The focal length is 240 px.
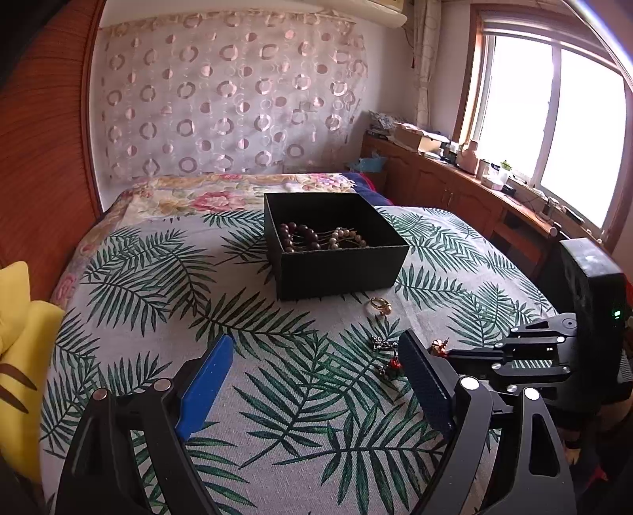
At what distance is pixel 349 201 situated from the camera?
0.318 m

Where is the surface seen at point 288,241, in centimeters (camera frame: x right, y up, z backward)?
(-2.9, 2.9, -24.8)

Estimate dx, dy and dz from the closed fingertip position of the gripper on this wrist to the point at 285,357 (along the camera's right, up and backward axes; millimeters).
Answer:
(-24, -35, -54)

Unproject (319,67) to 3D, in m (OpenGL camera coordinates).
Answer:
(0.024, 1.697, -1.522)

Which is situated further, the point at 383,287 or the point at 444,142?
the point at 444,142

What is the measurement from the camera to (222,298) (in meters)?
0.224

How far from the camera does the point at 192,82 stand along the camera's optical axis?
128.2cm

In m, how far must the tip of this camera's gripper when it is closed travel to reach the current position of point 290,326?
0.084

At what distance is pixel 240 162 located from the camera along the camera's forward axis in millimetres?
1876

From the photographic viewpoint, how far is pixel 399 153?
1.710 m

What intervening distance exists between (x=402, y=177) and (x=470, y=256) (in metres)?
1.609

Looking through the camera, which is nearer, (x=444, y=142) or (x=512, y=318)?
(x=512, y=318)

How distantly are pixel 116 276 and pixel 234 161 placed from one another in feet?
6.348

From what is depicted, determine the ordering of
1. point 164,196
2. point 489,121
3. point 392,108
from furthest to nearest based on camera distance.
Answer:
point 392,108 → point 489,121 → point 164,196

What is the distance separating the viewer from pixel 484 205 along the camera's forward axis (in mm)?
1135

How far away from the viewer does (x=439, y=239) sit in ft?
1.235

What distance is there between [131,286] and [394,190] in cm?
195.7

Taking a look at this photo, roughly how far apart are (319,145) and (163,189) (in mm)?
1436

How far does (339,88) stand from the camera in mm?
1693

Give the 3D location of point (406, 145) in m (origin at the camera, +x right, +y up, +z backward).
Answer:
(0.713, 0.979, -1.641)

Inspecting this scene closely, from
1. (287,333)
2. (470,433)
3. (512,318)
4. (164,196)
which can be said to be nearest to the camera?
(470,433)

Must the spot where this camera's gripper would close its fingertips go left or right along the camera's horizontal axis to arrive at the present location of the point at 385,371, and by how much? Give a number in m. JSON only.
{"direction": "right", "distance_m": 0.057}

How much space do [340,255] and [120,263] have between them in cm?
27.2

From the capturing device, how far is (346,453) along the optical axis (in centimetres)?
12.8

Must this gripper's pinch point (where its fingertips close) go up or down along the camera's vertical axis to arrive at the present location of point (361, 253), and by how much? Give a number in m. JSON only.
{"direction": "up", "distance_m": 0.050}

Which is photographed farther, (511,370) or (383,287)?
(383,287)

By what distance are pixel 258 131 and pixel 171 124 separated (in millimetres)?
756
